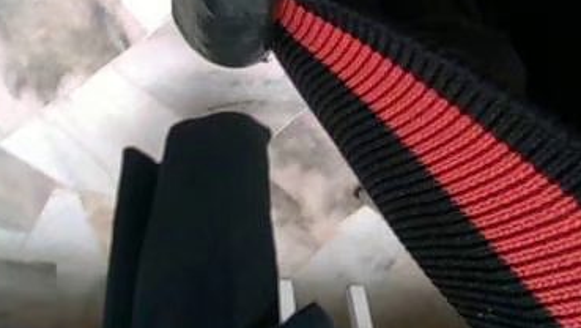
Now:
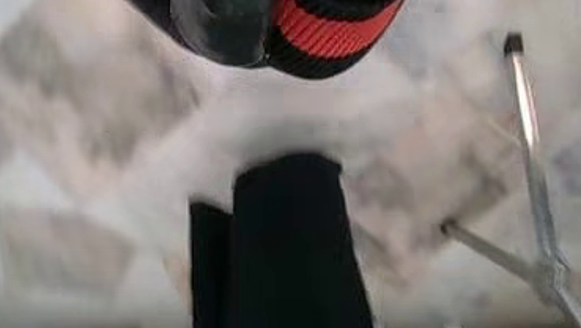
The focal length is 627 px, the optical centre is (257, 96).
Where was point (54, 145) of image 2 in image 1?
out of view
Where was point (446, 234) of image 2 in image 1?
[359, 200]
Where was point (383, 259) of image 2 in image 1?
[296, 218]
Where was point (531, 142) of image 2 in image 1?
hidden
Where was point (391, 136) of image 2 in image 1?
hidden
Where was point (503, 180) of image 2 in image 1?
hidden
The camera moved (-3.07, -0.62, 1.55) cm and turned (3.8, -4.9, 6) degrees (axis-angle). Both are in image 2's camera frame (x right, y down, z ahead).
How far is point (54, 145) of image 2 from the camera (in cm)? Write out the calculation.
Same point in image 1: out of view, so can't triangulate
Depth: about 107.3 cm
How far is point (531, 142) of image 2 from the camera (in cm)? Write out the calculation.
Same point in image 1: hidden, so can't triangulate
Depth: about 94.0 cm
